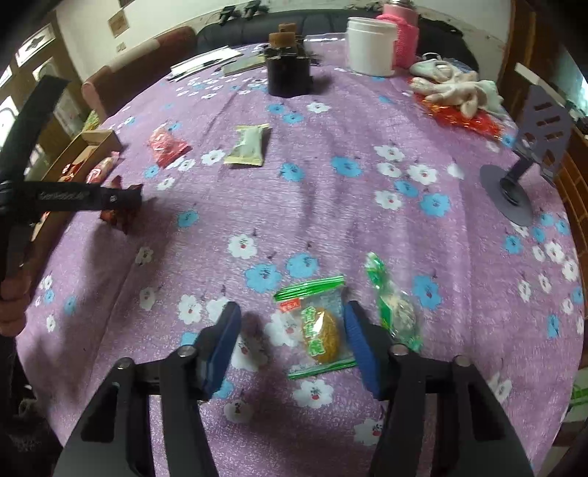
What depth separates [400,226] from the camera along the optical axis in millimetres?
145

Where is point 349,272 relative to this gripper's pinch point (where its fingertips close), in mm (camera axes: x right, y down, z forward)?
(33, -21, 5)

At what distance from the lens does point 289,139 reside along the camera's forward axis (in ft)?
0.654

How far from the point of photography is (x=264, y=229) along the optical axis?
0.155m

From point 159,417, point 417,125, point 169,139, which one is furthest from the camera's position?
point 169,139

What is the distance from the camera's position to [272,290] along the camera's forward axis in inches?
5.28

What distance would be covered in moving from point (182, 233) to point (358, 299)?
0.449 ft

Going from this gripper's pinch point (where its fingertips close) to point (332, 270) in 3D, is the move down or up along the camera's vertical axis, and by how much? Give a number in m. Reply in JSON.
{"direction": "up", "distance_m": 0.022}

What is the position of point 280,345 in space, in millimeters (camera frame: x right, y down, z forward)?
(-7, 55, 118)

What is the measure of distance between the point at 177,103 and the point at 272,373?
0.416 meters

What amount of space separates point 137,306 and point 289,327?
0.114 meters

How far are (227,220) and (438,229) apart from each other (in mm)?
156

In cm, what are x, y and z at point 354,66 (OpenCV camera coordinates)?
(10.5, -30.7, 28.2)

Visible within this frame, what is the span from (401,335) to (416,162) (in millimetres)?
151

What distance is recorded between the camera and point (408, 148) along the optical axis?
0.178 meters

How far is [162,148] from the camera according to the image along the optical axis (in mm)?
204

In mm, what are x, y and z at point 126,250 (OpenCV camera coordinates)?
(-147, 3, 161)

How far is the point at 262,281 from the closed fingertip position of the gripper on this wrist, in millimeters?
26

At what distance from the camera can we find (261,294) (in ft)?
0.438

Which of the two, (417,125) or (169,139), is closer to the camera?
(417,125)

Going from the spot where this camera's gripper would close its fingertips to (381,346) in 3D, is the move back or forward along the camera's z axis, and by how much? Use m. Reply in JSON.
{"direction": "back", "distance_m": 0.052}

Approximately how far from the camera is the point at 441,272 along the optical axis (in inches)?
4.94

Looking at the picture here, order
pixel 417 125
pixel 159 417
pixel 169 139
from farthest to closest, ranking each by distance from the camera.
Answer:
pixel 169 139 > pixel 417 125 > pixel 159 417

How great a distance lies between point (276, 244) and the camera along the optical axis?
148 mm

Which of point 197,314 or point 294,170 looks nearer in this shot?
point 197,314

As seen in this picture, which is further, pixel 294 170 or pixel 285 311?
pixel 294 170

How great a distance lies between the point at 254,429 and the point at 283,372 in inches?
1.55
